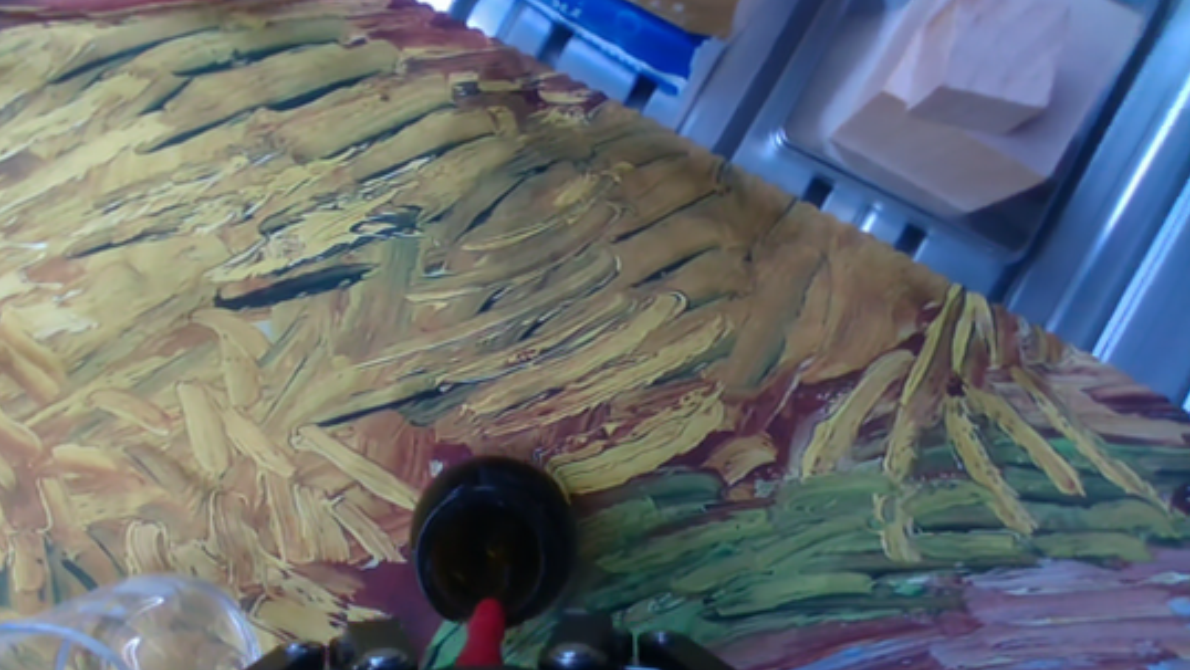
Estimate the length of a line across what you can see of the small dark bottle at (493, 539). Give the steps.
Actual size: about 5.2 cm
Opposite edges: (410, 536), (573, 543)
Apparent size = sqrt((573 - 410)^2 + (543 - 536)^2) = 163 px
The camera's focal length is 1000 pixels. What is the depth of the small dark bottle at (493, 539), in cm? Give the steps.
Distance = focal length * actual size / apparent size = 1000 * 5.2 / 163 = 31.9 cm
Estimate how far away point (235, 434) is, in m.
0.399
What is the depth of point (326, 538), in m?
0.395
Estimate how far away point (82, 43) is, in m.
0.408
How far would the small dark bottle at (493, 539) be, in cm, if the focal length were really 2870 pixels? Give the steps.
Distance = focal length * actual size / apparent size = 2870 * 5.2 / 163 = 91.6 cm
